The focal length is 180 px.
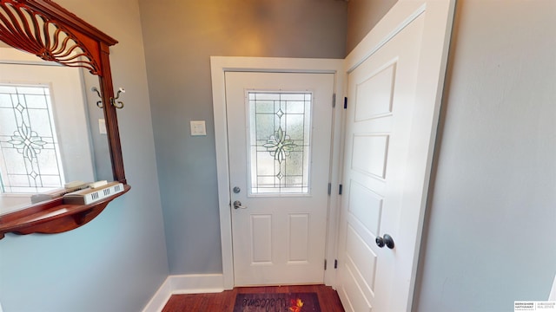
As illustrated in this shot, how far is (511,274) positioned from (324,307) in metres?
1.41

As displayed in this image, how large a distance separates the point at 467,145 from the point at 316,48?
116 centimetres

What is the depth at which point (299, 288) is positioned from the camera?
1.63m

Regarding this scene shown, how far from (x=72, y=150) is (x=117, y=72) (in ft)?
1.86

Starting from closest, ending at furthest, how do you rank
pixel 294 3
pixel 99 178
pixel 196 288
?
pixel 99 178 < pixel 294 3 < pixel 196 288

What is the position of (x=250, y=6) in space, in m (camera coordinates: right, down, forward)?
(-0.20, -1.09, 1.29)

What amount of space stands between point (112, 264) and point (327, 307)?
1.57m

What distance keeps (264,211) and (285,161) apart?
0.48 m

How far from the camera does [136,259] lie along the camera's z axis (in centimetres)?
125

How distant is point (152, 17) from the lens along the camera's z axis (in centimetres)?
128

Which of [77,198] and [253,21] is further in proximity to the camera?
[253,21]

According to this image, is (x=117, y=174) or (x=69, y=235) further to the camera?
(x=117, y=174)

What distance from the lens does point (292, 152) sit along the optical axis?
1.48 meters

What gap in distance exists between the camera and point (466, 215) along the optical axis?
1.76 feet

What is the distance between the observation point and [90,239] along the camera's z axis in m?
0.94

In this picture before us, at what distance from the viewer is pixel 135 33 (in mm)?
1241

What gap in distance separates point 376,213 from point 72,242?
156 centimetres

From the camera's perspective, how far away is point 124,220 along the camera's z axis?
115cm

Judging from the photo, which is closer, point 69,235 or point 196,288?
point 69,235

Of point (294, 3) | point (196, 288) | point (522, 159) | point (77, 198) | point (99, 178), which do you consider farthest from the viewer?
point (196, 288)

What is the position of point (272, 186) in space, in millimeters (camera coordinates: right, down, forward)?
(-49, 266, 1522)

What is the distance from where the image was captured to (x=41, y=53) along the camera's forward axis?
0.72 meters

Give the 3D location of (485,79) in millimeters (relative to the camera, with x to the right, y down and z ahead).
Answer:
(576, -214, 491)
